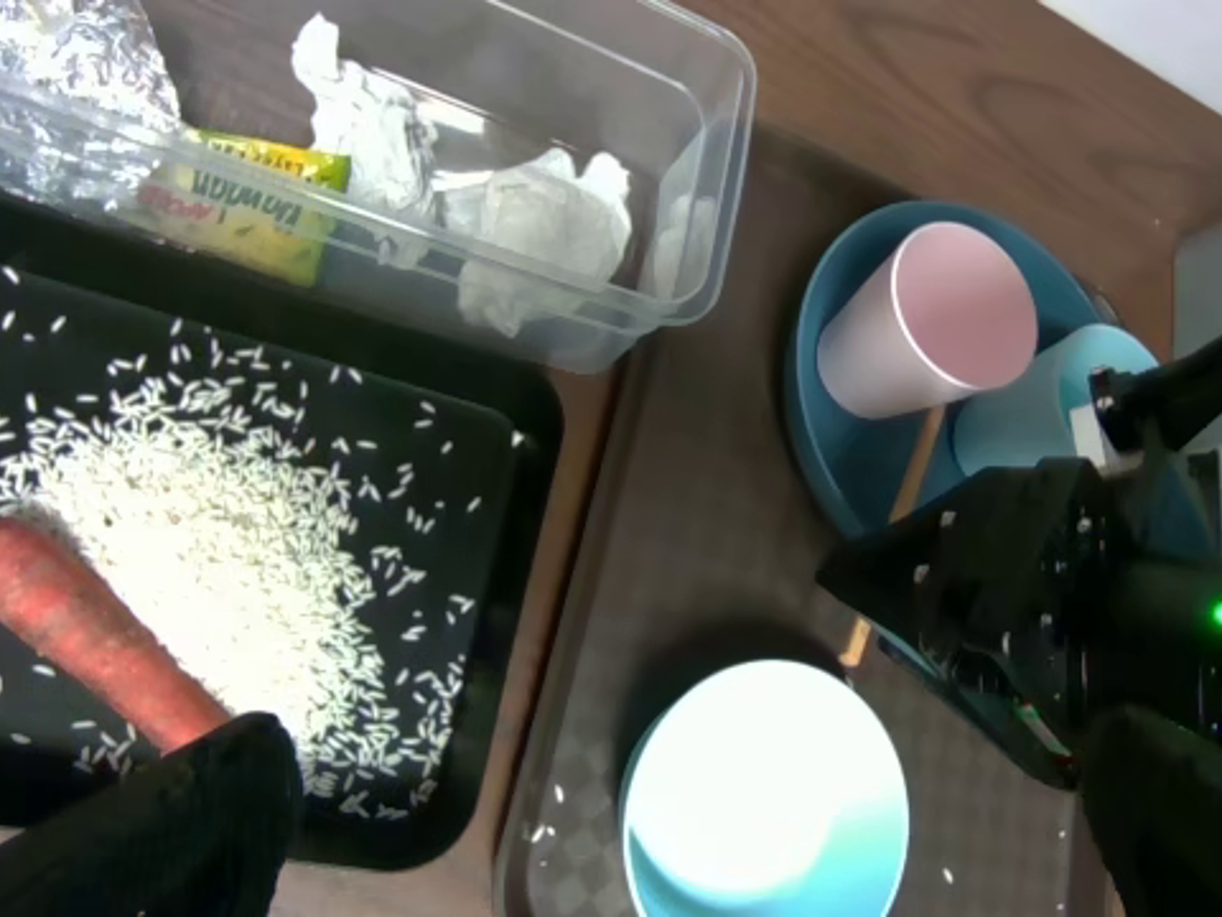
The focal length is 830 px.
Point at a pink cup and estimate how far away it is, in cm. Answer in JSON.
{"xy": [945, 322], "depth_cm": 35.1}
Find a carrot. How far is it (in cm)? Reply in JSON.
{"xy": [82, 625], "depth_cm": 26.6}
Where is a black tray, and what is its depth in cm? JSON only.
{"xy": [436, 650], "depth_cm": 32.5}
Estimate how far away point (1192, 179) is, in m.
0.583
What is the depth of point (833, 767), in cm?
34.9
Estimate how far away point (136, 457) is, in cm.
30.1
